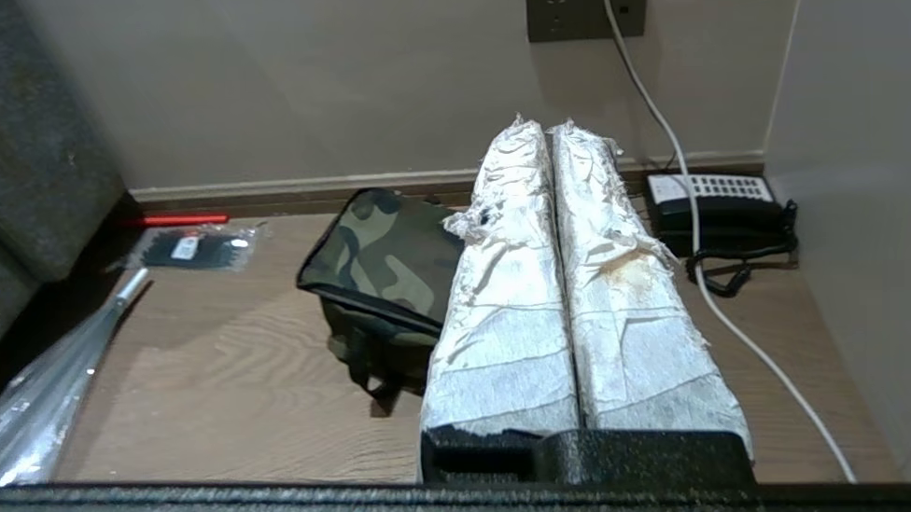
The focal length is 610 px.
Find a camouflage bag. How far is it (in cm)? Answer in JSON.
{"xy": [379, 268], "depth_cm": 79.4}
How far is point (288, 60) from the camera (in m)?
0.942
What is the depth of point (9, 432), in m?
0.786
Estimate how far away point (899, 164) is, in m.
0.663
